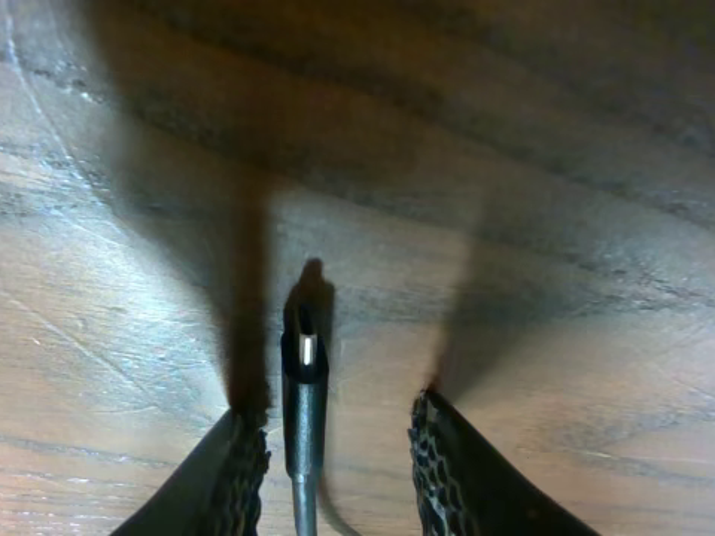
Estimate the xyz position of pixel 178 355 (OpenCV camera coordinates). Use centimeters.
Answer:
(-3.0, 1.5, 7.9)

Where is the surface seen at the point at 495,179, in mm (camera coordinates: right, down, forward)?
(17, -11, 61)

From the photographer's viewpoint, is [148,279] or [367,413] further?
[367,413]

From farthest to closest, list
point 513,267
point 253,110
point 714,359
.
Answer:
point 714,359
point 513,267
point 253,110

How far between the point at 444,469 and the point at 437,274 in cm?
3.9

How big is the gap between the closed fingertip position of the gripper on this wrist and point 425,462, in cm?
2.1

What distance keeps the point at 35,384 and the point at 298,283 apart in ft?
0.17

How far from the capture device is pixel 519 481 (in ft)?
0.23

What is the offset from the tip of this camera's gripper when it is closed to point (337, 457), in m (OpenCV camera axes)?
(0.003, 0.008, 0.014)

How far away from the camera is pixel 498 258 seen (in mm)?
70

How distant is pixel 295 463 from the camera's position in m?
0.10

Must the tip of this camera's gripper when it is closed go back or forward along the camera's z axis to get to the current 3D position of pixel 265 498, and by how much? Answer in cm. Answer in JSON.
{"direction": "forward", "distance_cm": 2.6}

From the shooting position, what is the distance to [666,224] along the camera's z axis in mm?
68

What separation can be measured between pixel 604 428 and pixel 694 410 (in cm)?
1.8

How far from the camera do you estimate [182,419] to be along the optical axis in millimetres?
93

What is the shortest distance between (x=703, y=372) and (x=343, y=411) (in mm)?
68

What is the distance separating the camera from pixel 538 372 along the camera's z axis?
9.1 cm

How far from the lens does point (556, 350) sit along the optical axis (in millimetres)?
87

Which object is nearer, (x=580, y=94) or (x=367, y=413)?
(x=580, y=94)

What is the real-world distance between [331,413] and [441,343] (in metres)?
0.03

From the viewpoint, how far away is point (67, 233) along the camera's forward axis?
60 mm

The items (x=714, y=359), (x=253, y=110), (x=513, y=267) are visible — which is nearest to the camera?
(x=253, y=110)

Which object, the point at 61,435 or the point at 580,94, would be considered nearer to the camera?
the point at 580,94

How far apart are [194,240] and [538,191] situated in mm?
45

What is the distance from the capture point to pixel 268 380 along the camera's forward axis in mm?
86

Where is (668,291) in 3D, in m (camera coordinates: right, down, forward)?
(0.048, 0.004, 0.078)

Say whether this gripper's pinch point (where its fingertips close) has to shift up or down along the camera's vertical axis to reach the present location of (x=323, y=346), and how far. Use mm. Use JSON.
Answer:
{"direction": "up", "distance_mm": 21}
